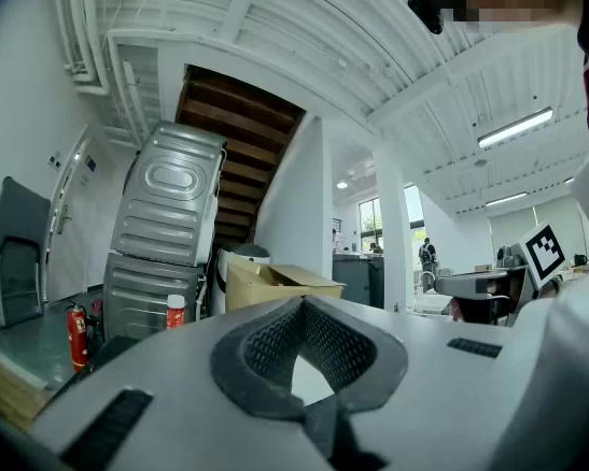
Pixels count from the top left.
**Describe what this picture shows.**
A wide-angle view from a gripper shows a white-walled room with an open cardboard box, large grey metal panels beside the underside of a wooden staircase, and a red fire extinguisher on the left.

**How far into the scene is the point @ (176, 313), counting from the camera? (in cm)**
about 45.1 cm

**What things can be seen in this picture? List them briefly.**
Gripper, cardboard box, fire extinguisher, grey metal panels, stairs, chair, door, black-and-white marker, ceiling lights

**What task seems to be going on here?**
No clear task can be made out, as the gripper does not appear to be holding anything.

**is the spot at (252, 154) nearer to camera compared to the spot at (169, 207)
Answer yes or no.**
no

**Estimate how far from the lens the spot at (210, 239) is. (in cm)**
about 97.2 cm

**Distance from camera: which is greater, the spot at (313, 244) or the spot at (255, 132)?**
the spot at (255, 132)

